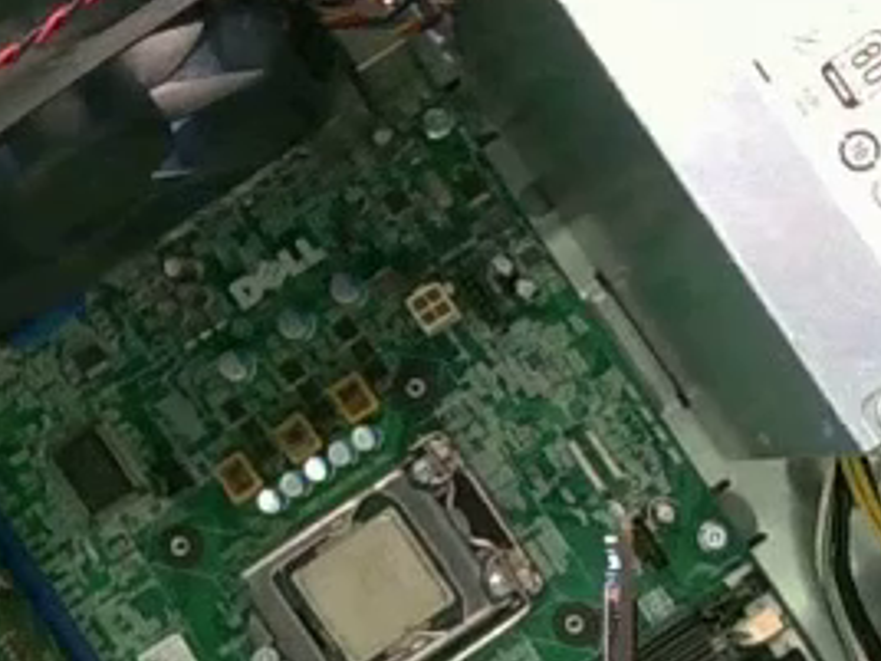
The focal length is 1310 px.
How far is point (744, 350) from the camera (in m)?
0.243
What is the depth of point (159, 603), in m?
0.343
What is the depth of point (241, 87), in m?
0.256
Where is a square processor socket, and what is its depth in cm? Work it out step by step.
Location: (409, 573)
Opposite edges: (283, 660), (499, 509)
Size in the image = sqrt((499 - 283)**2 + (660 - 509)**2) = 264 px
True size ~ 6.8 cm
Depth = focal length * true size / size in the image = 1310 * 6.8 / 264 = 33.7 cm
